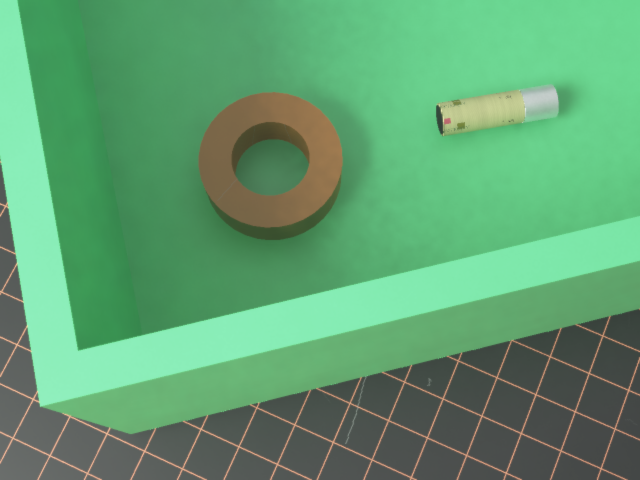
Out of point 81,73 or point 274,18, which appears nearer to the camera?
point 81,73

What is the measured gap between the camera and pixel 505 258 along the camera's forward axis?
0.257 m

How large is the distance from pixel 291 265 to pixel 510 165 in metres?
0.103

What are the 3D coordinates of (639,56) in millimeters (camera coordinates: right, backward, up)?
(141, -402, 81)

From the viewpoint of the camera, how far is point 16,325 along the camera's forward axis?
0.375 meters

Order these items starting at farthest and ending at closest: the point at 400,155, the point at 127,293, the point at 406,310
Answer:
the point at 400,155
the point at 127,293
the point at 406,310

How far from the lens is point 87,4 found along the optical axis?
1.345ft

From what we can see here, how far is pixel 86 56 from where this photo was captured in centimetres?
39.6

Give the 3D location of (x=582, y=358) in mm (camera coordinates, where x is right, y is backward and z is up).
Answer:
(107, -371, -48)

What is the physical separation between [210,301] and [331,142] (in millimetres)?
82

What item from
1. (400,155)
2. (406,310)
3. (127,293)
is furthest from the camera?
(400,155)

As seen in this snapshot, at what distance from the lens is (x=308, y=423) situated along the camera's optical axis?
36.4 centimetres

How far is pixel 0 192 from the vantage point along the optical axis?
39.1 centimetres

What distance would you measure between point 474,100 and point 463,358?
0.108 metres

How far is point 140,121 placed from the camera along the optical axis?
1.295 ft

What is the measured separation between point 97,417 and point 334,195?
0.443 ft

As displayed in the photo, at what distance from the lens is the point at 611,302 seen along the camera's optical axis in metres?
0.332

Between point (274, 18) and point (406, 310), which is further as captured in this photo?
point (274, 18)

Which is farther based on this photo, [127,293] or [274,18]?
[274,18]

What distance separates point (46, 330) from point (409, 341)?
117mm

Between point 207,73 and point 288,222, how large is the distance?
0.280 feet

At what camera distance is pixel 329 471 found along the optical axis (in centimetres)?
35.9

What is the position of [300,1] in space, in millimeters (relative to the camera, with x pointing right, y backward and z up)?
(-9, -410, 108)
